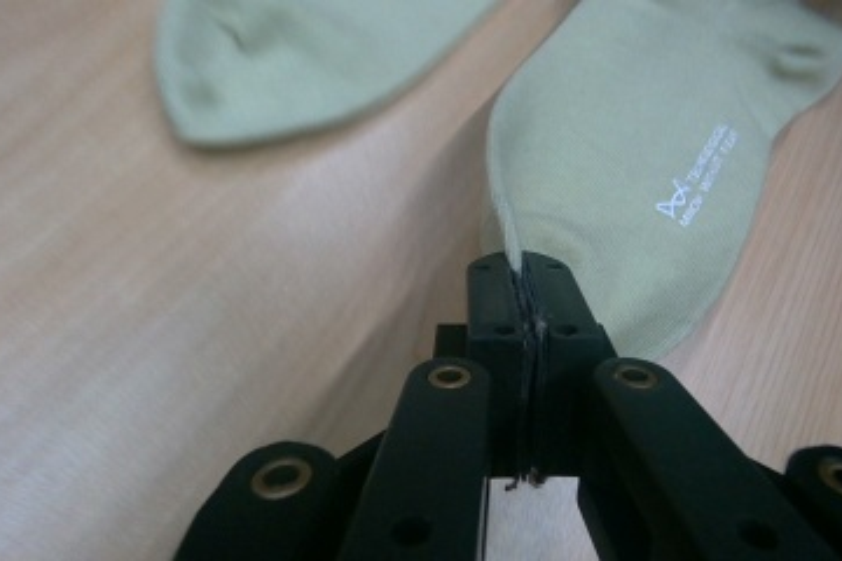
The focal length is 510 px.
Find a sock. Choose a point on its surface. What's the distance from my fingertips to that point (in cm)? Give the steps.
Where the fingertips would meet: at (508, 314), depth ≈ 11.4 cm
Sock: at (646, 106), depth ≈ 15.7 cm
Forward = object depth − fingertip depth = 15.7 − 11.4 = 4.3 cm
Right of the fingertips ≈ 4.7 cm
Down from the fingertips ≈ -6.2 cm
Straight-line distance = √(forward² + right² + down²) = √(4.3² + 4.7² + (-6.2)²) = 8.9 cm
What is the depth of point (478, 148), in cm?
15.0
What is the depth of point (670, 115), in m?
0.159
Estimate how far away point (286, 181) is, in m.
0.134
